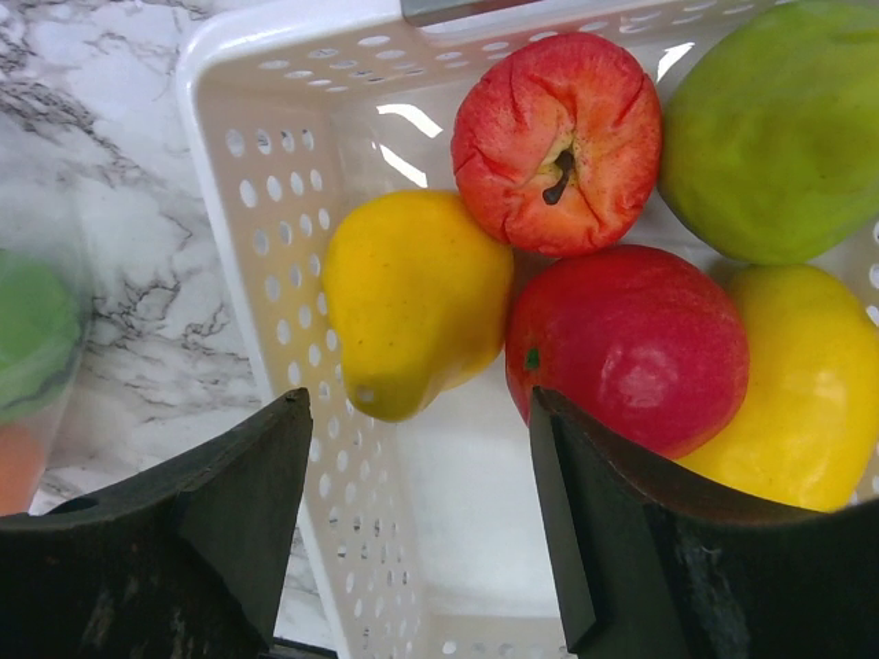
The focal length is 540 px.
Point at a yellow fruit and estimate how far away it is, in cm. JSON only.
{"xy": [412, 301], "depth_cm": 16.3}
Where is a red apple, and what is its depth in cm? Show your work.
Position in the image: (556, 144)
Edge pixels: (556, 35), (556, 257)
Size in the image = 257 − 35 = 222 px
Actual size ≈ 6.2 cm
Distance = focal length × actual size / size in the image = 540 × 6.2 / 222 = 15.1 cm
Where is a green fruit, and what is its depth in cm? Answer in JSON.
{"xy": [769, 132], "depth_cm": 13.1}
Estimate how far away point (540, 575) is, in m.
0.278
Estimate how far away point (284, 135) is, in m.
0.185
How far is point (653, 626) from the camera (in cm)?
6.8
